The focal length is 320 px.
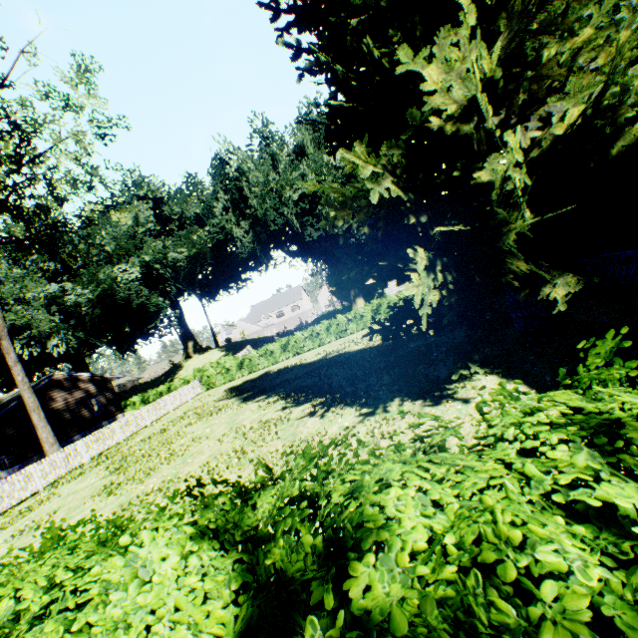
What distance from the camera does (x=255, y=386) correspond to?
20297 millimetres

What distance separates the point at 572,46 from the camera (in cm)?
617

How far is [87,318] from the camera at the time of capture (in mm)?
36594

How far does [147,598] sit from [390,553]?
114 cm

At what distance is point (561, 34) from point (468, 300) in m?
4.50

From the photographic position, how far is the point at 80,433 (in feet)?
89.9

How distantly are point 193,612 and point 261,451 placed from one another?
7781mm

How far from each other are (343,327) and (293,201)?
12.5 metres

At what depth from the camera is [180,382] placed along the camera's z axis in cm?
3850

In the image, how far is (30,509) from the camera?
12.8m

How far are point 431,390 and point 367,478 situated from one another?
6961 millimetres

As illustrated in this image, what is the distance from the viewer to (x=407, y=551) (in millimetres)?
1072

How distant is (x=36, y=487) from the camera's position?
50.2ft

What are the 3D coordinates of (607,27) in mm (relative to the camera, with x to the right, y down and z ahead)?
(5287, -5342, 5844)

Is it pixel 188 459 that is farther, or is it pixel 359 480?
pixel 188 459

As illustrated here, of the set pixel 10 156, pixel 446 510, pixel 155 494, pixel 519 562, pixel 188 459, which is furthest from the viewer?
pixel 10 156

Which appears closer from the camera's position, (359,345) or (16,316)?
(359,345)

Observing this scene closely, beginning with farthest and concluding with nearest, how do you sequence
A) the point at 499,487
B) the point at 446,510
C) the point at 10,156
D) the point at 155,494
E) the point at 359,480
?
the point at 10,156
the point at 155,494
the point at 499,487
the point at 359,480
the point at 446,510

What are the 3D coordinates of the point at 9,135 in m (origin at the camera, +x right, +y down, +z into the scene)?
(-15.44, -9.18, 15.91)

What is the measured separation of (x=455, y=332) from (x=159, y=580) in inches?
510

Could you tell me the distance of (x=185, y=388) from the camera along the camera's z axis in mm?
27750

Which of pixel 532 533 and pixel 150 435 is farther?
pixel 150 435

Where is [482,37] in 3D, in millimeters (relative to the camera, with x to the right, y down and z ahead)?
(3470, -5959, 6750)
